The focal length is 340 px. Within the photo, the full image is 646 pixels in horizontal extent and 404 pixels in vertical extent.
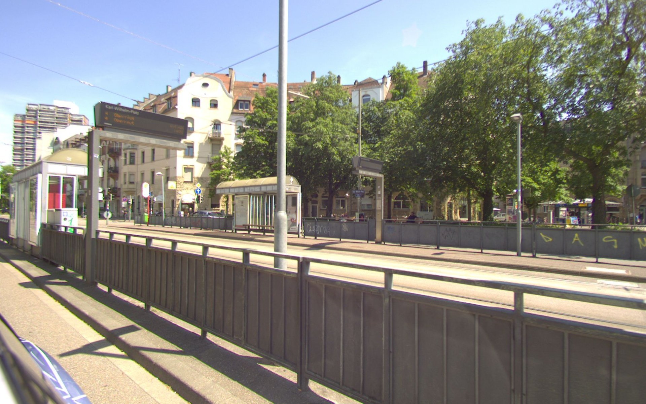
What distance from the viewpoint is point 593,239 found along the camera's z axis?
29.4ft

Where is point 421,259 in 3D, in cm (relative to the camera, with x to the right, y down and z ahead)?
(304, 169, 991)

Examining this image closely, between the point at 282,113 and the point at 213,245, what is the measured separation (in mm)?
12771

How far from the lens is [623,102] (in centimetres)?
1329

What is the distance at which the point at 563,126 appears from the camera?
605 inches

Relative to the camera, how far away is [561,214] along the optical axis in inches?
1430

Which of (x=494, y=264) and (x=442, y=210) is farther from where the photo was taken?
(x=442, y=210)

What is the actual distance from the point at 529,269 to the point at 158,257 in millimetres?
10388

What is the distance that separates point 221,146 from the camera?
157ft

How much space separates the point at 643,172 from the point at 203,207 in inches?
2502

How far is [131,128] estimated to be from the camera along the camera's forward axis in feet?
20.9

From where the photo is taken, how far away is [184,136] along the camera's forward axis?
7.00 m

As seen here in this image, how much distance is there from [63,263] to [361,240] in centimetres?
969

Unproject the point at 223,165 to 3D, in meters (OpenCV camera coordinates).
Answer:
(-12.27, -4.39, 43.41)

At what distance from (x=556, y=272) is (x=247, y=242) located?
11.7 metres

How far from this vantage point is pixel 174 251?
12153 millimetres

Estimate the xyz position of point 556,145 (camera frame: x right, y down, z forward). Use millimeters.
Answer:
(10944, -2474, 15386)

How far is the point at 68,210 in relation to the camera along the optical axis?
7852 millimetres

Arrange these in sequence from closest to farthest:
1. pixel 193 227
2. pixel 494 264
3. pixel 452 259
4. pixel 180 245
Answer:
pixel 494 264, pixel 452 259, pixel 180 245, pixel 193 227

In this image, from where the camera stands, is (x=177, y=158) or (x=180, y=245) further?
(x=177, y=158)

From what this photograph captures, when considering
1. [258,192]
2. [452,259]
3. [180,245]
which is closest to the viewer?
[452,259]

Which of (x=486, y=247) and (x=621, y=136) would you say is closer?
(x=486, y=247)

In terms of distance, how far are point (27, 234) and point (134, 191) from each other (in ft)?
164
